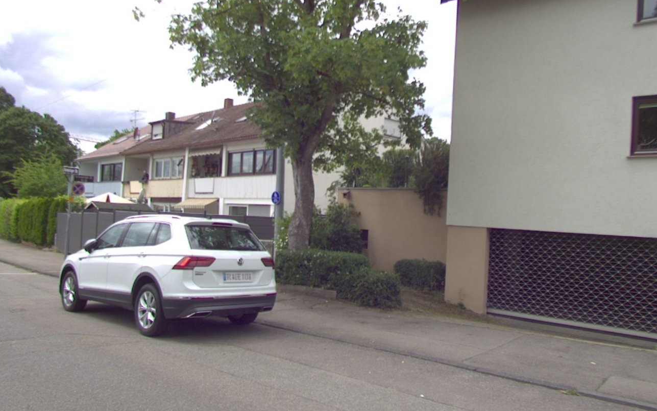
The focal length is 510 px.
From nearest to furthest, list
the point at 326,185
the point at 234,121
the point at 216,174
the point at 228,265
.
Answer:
the point at 228,265
the point at 326,185
the point at 216,174
the point at 234,121

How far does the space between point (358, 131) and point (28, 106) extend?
7707cm

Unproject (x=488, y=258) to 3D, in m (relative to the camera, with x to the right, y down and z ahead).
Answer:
(4.00, 1.28, 12.84)

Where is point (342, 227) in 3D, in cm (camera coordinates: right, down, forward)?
(43, 66, 1536)

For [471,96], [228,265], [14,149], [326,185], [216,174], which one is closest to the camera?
[228,265]

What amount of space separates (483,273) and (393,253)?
348 cm

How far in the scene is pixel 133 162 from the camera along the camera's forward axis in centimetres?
3604

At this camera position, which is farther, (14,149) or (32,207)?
(14,149)

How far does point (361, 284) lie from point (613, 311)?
760cm

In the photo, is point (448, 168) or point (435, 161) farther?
point (435, 161)

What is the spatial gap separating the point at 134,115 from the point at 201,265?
47930 mm

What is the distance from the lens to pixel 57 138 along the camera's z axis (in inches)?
3015

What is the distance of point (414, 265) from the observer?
47.6ft

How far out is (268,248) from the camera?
7.55 m

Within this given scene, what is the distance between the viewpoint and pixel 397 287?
32.9 ft

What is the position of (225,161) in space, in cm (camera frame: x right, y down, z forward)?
(-540, -227, 2661)

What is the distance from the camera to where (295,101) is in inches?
404

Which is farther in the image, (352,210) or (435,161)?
(352,210)

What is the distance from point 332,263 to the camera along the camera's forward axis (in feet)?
35.3

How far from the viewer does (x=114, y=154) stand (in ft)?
122

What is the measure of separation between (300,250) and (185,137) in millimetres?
21131

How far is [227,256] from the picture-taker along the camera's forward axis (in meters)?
6.84

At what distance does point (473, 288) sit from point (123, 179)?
95.8ft
